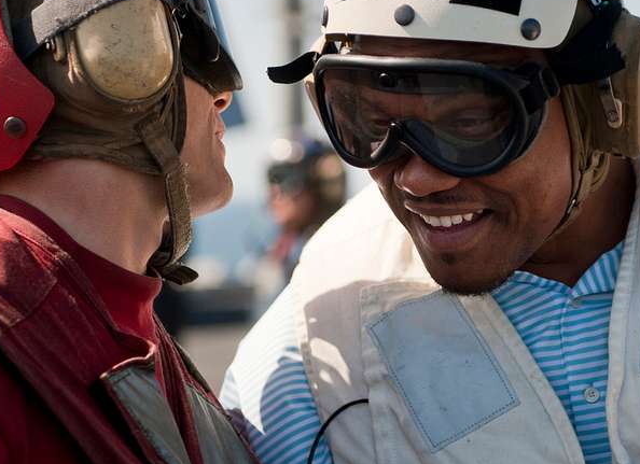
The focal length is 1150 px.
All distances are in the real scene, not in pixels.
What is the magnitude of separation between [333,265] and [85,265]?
810 millimetres

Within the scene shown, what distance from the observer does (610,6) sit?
8.26ft

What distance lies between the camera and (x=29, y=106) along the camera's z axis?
2.23m

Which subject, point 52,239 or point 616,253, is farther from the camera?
point 616,253

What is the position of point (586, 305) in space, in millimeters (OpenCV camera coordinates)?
(611, 168, 2612)

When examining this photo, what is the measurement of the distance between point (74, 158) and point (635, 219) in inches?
50.2

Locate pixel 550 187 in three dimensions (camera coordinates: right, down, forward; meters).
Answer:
(0.50, -0.10, 2.50)

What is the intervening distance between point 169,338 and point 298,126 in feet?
60.4

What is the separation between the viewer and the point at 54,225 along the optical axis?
2.20 meters

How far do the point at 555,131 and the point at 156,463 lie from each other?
1.13 metres

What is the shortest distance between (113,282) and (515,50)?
0.95 meters

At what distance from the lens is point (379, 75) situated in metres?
2.44

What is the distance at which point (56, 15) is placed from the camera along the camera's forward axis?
2.25 metres

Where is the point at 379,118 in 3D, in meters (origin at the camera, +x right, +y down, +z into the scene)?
(0.13, -0.25, 2.50)

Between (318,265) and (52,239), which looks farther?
(318,265)

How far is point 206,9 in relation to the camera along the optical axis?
2.54 m

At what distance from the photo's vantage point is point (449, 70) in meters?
2.33

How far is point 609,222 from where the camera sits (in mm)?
2723

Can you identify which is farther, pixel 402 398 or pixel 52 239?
pixel 402 398

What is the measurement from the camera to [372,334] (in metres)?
2.64

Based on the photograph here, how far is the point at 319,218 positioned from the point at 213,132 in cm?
562

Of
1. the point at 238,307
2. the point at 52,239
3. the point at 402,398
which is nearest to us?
the point at 52,239

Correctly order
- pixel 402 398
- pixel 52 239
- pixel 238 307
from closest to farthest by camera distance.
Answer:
pixel 52 239 → pixel 402 398 → pixel 238 307
